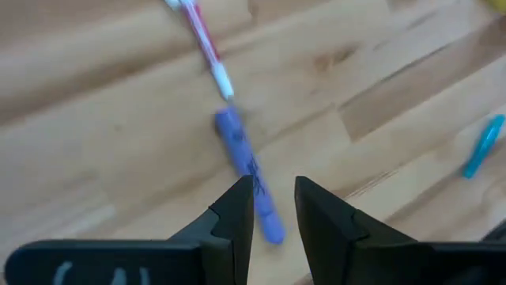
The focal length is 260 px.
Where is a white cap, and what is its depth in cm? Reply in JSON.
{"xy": [218, 70], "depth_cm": 20.7}
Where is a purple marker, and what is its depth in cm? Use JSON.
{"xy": [231, 129], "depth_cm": 20.2}
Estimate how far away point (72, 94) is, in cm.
18.4
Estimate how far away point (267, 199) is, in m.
0.212
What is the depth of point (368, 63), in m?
0.253
